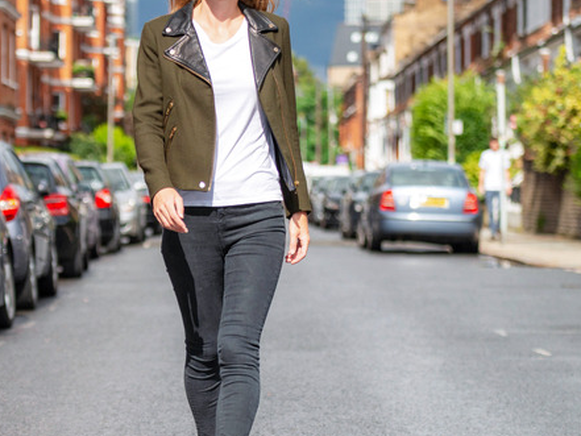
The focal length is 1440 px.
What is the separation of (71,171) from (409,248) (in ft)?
28.8

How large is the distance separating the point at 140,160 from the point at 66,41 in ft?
223

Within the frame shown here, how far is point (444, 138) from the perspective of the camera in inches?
2025

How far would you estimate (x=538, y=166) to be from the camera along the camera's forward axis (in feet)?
103

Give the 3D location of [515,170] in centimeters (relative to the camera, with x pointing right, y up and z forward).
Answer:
(566, 120, 3678)

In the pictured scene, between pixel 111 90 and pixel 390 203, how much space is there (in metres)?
40.9

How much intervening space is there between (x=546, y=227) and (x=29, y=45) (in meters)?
30.8

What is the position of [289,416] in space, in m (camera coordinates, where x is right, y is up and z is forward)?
(-0.01, -1.04, 7.61)

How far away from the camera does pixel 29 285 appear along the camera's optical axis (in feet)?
45.7

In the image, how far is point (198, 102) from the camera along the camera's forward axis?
4926 mm

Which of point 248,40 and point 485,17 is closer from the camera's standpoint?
point 248,40

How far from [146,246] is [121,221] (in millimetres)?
763

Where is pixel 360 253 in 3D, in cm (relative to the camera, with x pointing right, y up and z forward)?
(119, -61, 2490)

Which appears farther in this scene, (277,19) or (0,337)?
(0,337)

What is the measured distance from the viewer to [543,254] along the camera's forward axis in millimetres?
23889

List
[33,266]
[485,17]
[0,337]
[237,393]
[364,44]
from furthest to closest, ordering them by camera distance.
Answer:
[364,44], [485,17], [33,266], [0,337], [237,393]

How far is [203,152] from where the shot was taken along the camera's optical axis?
16.0ft

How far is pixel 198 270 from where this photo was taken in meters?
4.95

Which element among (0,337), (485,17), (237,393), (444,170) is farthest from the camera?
(485,17)

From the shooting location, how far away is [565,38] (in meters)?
39.7

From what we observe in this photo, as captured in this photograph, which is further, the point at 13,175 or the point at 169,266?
the point at 13,175

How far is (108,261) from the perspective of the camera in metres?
22.5

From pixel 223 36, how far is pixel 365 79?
58887 millimetres
